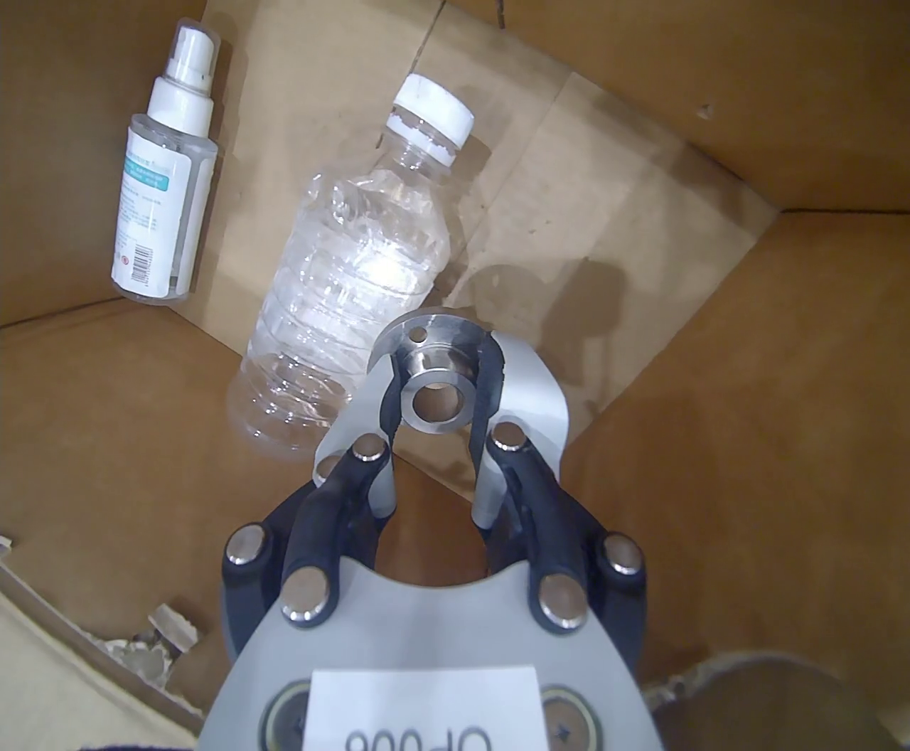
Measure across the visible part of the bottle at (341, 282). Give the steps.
True size ≈ 18.1 cm
Edges: (247, 435), (456, 97)
Size in pixels = √((456 - 247)² + (435 - 97)²) = 397 px
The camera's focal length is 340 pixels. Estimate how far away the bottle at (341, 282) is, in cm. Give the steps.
Depth = focal length × true size / size in pixels = 340 × 18.1 / 397 = 15.5 cm
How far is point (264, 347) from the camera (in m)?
0.166
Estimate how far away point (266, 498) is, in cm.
16.5
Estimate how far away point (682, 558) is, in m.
0.098
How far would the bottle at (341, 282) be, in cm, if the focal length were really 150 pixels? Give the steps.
Depth = focal length × true size / size in pixels = 150 × 18.1 / 397 = 6.8 cm
